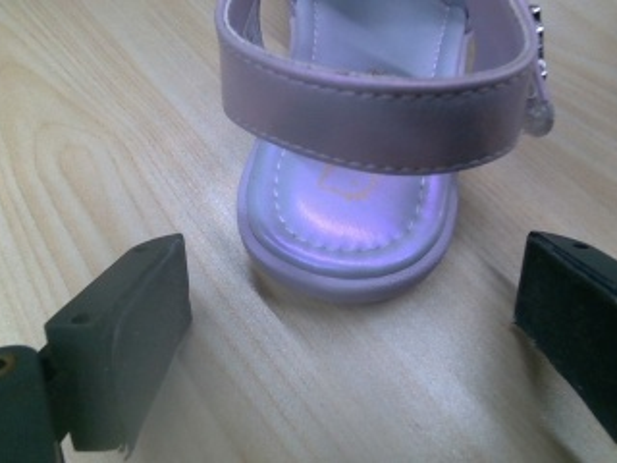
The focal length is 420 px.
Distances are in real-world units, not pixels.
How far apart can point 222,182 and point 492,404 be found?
9.1 centimetres

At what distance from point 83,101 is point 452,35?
0.121 m

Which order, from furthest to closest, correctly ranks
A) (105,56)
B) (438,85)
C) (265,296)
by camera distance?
(105,56) → (265,296) → (438,85)

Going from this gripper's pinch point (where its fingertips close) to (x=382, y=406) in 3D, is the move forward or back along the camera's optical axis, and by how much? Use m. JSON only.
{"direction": "back", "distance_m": 0.020}

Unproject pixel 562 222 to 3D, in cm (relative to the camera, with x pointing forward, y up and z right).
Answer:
(11.4, 0.2, 7.0)

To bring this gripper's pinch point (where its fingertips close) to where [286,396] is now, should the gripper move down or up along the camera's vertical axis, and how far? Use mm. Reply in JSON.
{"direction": "down", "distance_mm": 29}

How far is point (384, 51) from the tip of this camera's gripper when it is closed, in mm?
66

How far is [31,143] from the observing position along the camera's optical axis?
133mm

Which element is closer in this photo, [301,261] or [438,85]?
[438,85]

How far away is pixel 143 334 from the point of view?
0.069 meters

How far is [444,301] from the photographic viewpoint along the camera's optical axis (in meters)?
0.104

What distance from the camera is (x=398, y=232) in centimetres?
9.7

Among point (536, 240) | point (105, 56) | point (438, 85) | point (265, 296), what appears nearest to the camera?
point (438, 85)

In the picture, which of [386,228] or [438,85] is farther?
[386,228]

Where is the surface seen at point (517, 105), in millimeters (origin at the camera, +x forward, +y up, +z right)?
(64, 20, 33)

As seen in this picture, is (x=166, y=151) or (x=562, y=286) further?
(x=166, y=151)

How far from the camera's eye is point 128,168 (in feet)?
0.416

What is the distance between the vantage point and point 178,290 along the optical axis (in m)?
0.084

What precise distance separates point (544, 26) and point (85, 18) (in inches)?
6.92

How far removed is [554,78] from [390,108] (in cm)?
11.3

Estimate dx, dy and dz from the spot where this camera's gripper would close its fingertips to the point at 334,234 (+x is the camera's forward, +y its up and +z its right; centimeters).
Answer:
(-1.4, 0.8, -0.5)

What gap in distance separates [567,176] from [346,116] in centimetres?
9.1

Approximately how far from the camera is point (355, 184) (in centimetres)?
10.5

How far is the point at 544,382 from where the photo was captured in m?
0.094

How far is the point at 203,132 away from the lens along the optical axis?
134 mm

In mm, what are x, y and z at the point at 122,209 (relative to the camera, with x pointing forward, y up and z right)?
(119, 6, -53)

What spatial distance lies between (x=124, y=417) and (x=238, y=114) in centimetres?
5.2
